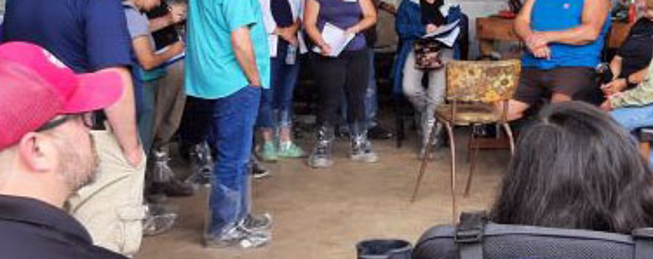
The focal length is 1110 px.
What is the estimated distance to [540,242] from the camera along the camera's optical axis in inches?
71.6

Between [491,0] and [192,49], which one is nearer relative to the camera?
[192,49]

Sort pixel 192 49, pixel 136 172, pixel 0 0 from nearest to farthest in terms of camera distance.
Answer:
pixel 136 172, pixel 192 49, pixel 0 0

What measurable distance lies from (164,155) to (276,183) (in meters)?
0.73

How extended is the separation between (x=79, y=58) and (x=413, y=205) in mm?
2828

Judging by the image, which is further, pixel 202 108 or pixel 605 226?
pixel 202 108

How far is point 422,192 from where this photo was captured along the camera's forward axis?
6.83 metres

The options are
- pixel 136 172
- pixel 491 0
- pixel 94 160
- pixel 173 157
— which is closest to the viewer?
pixel 94 160

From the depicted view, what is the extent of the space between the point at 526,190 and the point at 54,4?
2453 millimetres

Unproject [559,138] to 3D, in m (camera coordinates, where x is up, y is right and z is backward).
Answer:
(-0.02, 0.44, -2.06)

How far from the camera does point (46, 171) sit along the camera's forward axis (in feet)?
5.84

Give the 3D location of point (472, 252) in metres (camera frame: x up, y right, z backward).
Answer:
(-0.20, 0.24, -1.82)

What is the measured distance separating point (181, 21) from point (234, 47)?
6.46ft

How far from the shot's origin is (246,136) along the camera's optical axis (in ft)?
17.4

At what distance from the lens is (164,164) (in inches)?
278

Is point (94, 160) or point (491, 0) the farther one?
point (491, 0)

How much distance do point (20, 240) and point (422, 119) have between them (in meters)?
6.83

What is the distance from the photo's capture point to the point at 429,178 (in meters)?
7.27

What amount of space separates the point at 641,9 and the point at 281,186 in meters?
2.49

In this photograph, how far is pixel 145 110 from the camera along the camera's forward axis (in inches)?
249

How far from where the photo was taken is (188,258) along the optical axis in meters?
5.37

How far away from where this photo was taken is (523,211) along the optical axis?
2.05 m

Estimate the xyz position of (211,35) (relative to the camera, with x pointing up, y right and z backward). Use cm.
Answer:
(44, -54, -525)
